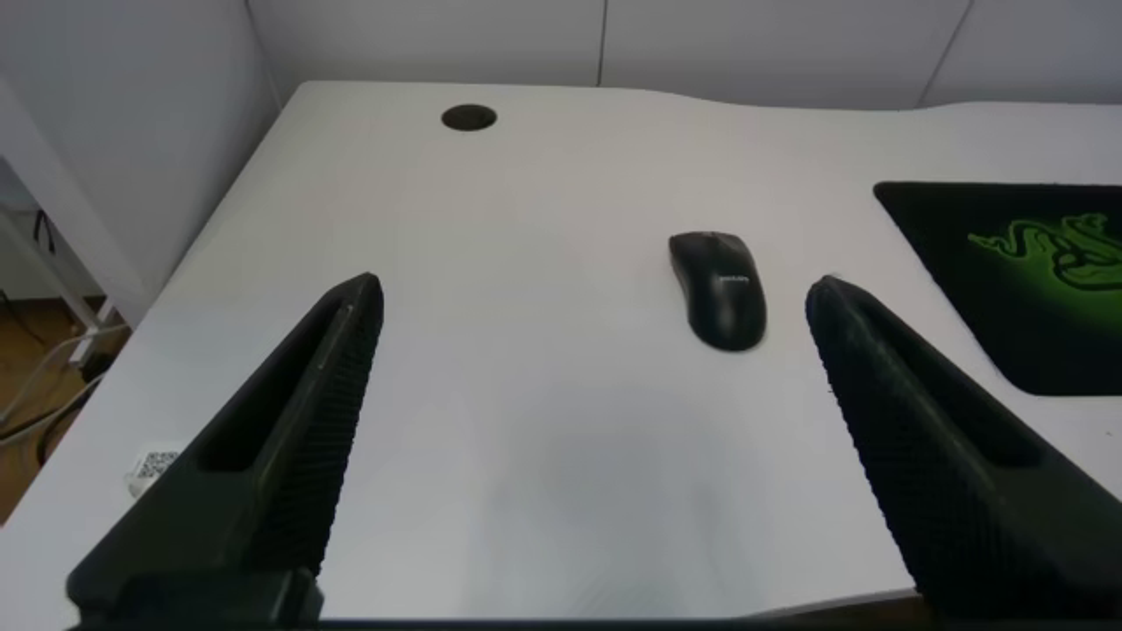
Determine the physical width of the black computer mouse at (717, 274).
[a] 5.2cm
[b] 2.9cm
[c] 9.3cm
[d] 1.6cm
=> [a]
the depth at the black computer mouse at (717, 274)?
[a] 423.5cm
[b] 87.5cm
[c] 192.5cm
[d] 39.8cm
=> [d]
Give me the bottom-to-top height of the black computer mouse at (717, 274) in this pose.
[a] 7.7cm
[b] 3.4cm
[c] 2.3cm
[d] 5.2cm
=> [b]
